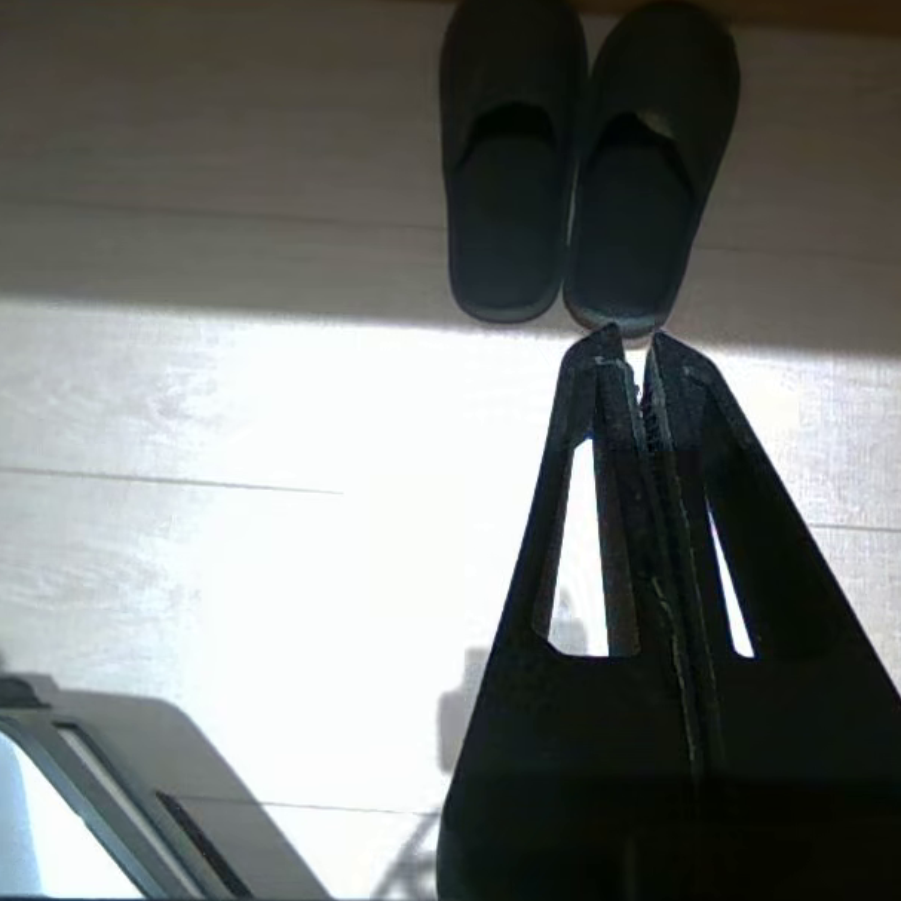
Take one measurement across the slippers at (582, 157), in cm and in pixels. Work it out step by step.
Real size: about 19.7 cm
Edge pixels: (443, 143), (718, 171)
Size in pixels = sqrt((718 - 443)^2 + (171 - 143)^2) = 276 px
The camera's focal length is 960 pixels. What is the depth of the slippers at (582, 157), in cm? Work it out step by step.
Distance from the camera = focal length * real size / size in pixels = 960 * 19.7 / 276 = 68.5 cm
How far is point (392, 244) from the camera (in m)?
0.691
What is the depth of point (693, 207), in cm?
68.8
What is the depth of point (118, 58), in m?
0.723
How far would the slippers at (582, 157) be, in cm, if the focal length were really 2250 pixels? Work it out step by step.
Distance from the camera = focal length * real size / size in pixels = 2250 * 19.7 / 276 = 160.6 cm
